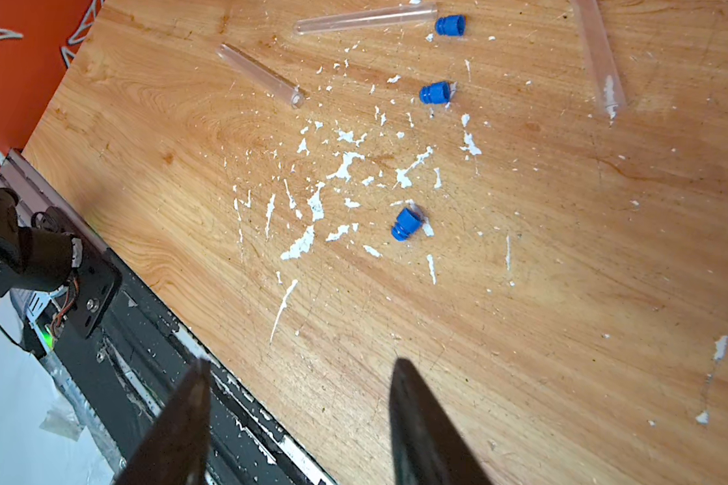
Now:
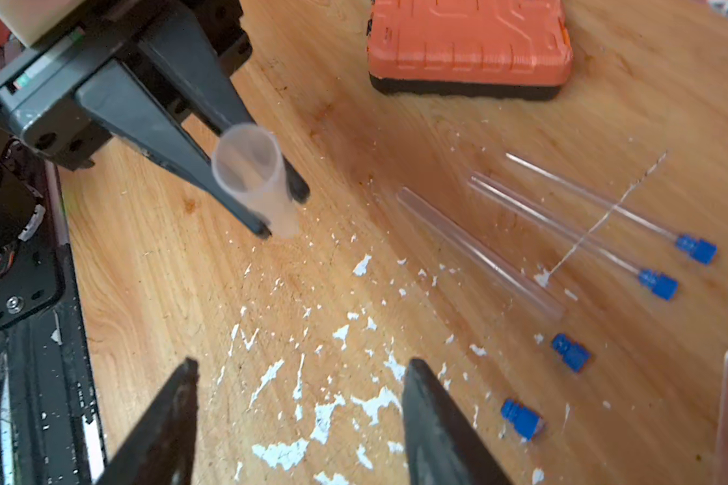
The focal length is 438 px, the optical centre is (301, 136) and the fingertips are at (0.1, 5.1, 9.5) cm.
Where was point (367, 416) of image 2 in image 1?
[342, 179]
